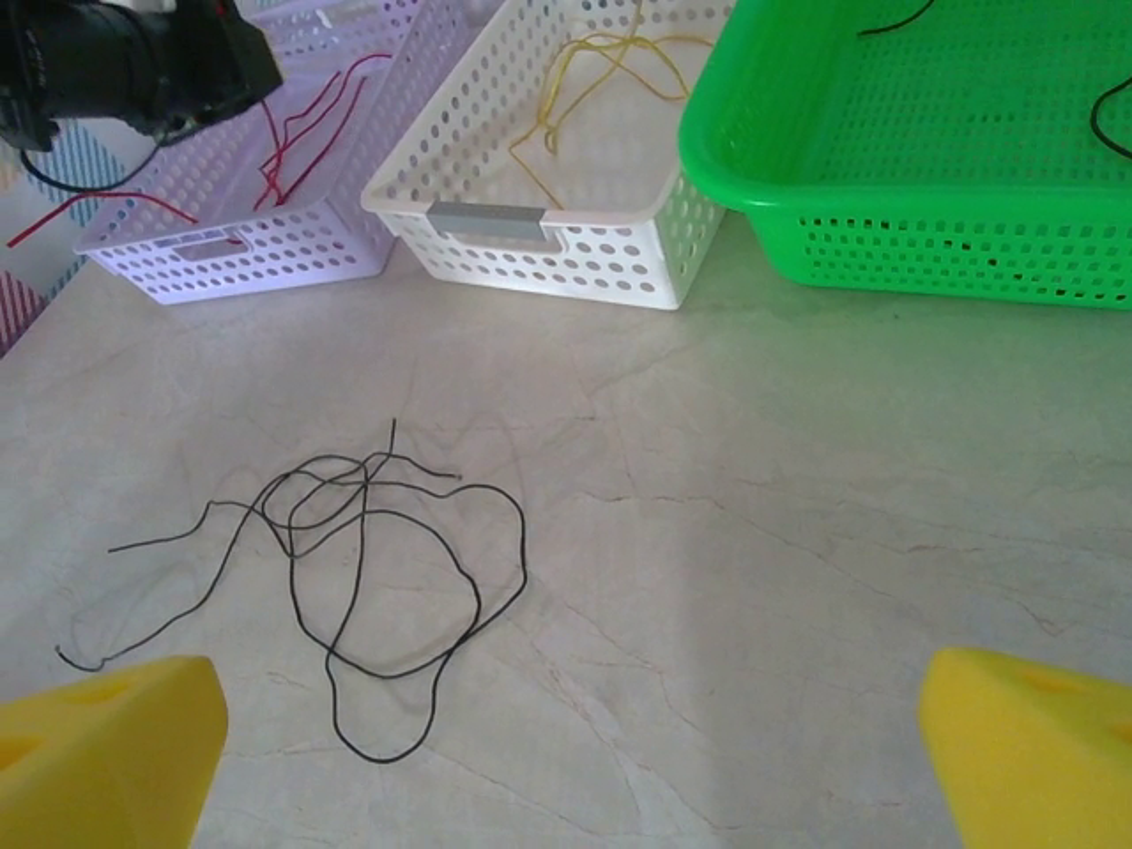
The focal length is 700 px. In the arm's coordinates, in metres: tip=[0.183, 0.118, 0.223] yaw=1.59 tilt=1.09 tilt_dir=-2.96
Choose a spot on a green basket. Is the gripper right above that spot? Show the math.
Green basket: at (922, 158)
Going straight down, the gripper lands at: (742, 829)
Error right in the picture: about 0.155 m
Error up in the picture: about 0.333 m
Picture right, in the arm's axes = (cos(yaw), sin(yaw)) = (cos(1.59), sin(1.59)) = (-0.019, 1.000)
Picture up, in the arm's axes = (-sin(yaw), cos(yaw)) = (-1.000, -0.019)
Move = error right * picture right + error up * picture up = 0.155 * (-0.019, 1.000) + 0.333 * (-1.000, -0.019) = (-0.336, 0.149) m
Target = tip + move = (0.183, 0.118) + (-0.336, 0.149) = (-0.153, 0.267) m
Length of the move = sqrt((-0.336)^2 + 0.149^2) = 0.368 m
Lined up (within 0.02 m)? 0.368 >= 0.02, so no
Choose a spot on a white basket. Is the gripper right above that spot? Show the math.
White basket: at (630, 237)
Going straight down, the gripper lands at: (742, 829)
Error right in the picture: about -0.010 m
Error up in the picture: about 0.261 m
Picture right, in the arm's axes = (cos(yaw), sin(yaw)) = (cos(1.59), sin(1.59)) = (-0.019, 1.000)
Picture up, in the arm's axes = (-sin(yaw), cos(yaw)) = (-1.000, -0.019)
Move = error right * picture right + error up * picture up = -0.010 * (-0.019, 1.000) + 0.261 * (-1.000, -0.019) = (-0.261, -0.015) m
Target = tip + move = (0.183, 0.118) + (-0.261, -0.015) = (-0.078, 0.103) m
Length of the move = sqrt((-0.261)^2 + (-0.015)^2) = 0.261 m
Lined up (within 0.02 m)? 0.261 >= 0.02, so no
